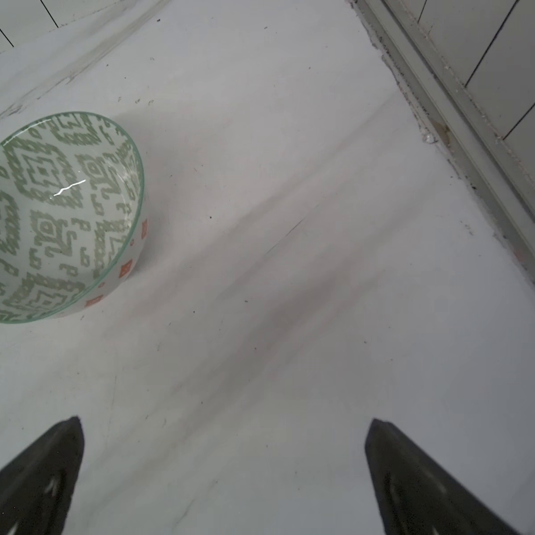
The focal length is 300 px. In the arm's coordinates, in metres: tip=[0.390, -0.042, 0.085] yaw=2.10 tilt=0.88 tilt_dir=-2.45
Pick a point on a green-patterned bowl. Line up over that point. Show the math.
Green-patterned bowl: at (46, 229)
Spot straight below the gripper: (251, 425)
Offset right in the image ≈ -0.135 m
Offset up in the image ≈ 0.112 m
Image right, in the arm's axes = (cos(yaw), sin(yaw)) = (cos(2.10), sin(2.10)) = (-0.505, 0.863)
Image up, in the arm's axes = (-sin(yaw), cos(yaw)) = (-0.863, -0.505)
Move = offset right × image right + offset up × image up = -0.135 × (-0.505, 0.863) + 0.112 × (-0.863, -0.505) = (-0.028, -0.173) m
Target = tip + move = (0.390, -0.042) + (-0.028, -0.173) = (0.362, -0.215) m
Distance to move = √((-0.028)² + (-0.173)²) = 0.175 m
Lined up to begin with (within 0.02 m)? 0.175 ≥ 0.02, so no
